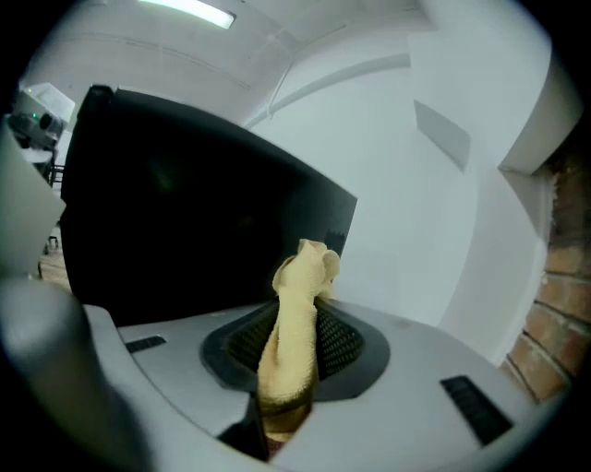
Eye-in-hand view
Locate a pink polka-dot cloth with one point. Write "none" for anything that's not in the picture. none
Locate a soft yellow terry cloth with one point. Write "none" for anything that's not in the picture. (294,313)
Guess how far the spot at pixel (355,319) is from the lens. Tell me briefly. Roughly 6.8 centimetres from the viewpoint.
